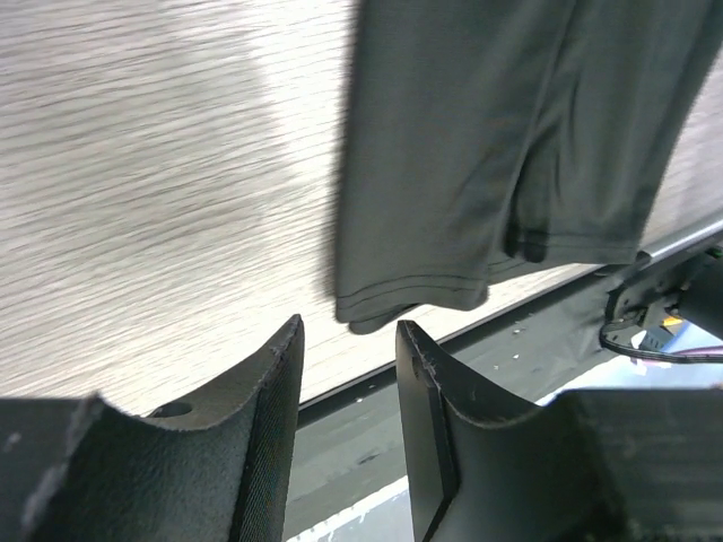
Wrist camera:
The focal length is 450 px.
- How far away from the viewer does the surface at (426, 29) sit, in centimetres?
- About 17.1 centimetres.
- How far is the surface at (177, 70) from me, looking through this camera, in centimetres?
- About 14.1 centimetres.
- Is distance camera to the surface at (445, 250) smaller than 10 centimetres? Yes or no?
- No.
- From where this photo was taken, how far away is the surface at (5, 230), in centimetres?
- About 14.2 centimetres.
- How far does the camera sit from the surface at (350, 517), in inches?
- About 13.1 inches.
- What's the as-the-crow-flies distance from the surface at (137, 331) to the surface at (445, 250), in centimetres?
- About 15.1 centimetres.
